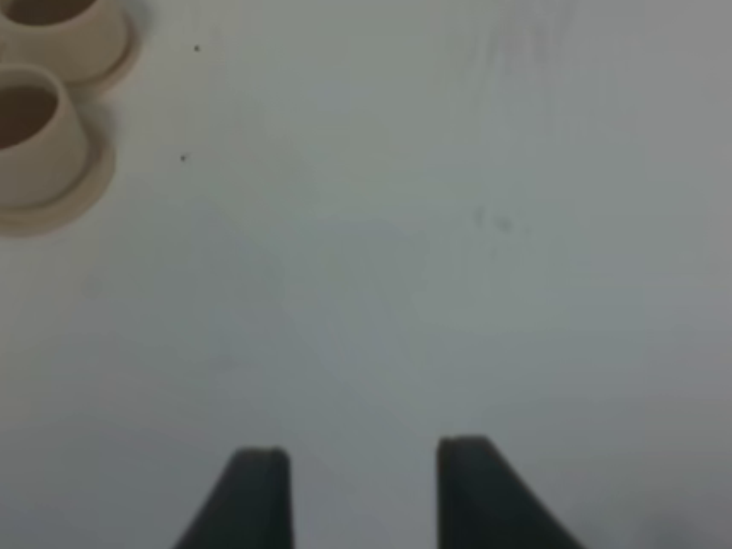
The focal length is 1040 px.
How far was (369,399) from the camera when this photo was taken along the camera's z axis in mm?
393

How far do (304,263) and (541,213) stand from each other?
0.102 metres

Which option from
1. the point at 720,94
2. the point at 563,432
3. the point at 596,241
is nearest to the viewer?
the point at 563,432

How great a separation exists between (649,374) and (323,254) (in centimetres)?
13.5

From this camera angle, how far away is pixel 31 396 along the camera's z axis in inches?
15.65

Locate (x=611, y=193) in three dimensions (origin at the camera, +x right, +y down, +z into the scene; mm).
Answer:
(104, -34, 444)

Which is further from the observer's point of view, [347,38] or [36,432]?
[347,38]

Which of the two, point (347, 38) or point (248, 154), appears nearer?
point (248, 154)

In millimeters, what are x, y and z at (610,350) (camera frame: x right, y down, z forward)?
(93, 29, 403)

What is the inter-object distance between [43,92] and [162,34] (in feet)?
0.271

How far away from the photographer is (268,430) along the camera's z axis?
38.7cm

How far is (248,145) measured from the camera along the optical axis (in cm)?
46.4

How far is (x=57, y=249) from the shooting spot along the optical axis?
1.427ft

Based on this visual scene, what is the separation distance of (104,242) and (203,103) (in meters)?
0.087

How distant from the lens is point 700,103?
47.0 cm

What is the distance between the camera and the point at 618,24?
1.639 ft

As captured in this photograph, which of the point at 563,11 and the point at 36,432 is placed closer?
the point at 36,432

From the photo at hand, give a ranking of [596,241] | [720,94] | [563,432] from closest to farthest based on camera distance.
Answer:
[563,432] → [596,241] → [720,94]

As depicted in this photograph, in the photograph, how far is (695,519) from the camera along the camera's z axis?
0.364m

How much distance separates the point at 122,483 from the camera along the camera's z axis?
377 mm

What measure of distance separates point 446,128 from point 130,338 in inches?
6.61

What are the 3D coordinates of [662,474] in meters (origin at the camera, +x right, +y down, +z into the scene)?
(0.104, 0.070, 0.375)

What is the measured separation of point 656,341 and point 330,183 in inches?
5.87
